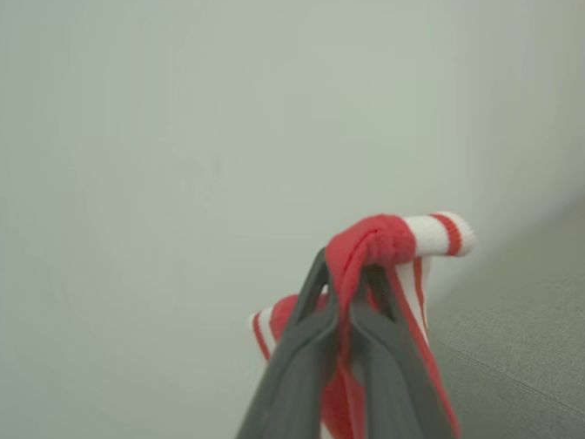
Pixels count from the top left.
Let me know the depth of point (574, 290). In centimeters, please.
approximately 53.8 centimeters
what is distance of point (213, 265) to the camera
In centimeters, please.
approximately 58.0 centimeters
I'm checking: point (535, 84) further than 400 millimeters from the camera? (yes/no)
yes
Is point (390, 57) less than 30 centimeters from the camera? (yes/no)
no
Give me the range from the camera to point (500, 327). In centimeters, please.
approximately 52.0 centimeters
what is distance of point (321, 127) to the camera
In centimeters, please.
approximately 63.1 centimeters
